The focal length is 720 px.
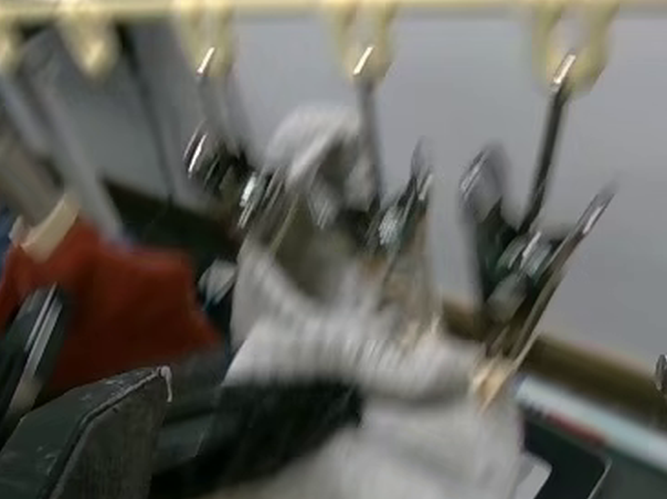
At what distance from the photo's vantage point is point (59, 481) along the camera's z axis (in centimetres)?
6.8

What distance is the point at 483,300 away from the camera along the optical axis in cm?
18.0

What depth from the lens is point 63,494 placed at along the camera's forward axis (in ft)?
0.223

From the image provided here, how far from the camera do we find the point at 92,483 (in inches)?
2.91

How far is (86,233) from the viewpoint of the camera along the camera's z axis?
0.221 metres

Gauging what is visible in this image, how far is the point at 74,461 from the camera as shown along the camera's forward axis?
0.072 metres

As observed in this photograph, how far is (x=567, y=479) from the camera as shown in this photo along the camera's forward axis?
929mm

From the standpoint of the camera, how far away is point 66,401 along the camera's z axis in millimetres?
85
